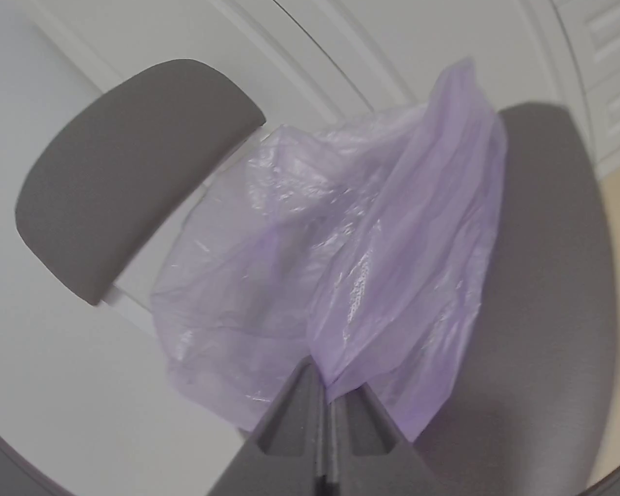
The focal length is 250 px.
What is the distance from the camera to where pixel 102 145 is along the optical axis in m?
0.260

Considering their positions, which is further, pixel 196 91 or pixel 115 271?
pixel 196 91

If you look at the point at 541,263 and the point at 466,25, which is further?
the point at 466,25

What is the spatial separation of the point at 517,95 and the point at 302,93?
1.331 feet

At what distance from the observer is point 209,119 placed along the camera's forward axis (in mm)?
342

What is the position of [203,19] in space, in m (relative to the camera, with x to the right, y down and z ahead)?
(-0.197, -0.395, 0.325)

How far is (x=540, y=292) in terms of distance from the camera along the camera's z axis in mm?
98

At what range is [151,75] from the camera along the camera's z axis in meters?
0.302

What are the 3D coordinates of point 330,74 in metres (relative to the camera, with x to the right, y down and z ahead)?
(0.031, -0.297, 0.375)

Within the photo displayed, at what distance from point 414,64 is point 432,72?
0.035m

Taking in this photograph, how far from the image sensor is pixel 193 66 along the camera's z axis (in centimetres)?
33.6

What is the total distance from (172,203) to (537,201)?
1.242 feet

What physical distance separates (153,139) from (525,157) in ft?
1.358

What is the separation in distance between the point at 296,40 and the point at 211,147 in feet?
0.755

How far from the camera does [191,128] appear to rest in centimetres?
32.5

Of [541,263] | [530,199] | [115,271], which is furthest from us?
[115,271]

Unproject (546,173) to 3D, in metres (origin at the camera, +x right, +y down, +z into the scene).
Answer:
(0.163, -0.049, 0.127)

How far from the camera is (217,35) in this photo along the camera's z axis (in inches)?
13.57

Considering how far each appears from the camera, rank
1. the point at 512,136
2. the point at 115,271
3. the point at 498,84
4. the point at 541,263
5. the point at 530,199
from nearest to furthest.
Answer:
the point at 541,263, the point at 530,199, the point at 512,136, the point at 115,271, the point at 498,84

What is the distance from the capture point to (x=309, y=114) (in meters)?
0.432

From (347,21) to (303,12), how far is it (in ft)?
0.240

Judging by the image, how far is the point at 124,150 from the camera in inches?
10.77
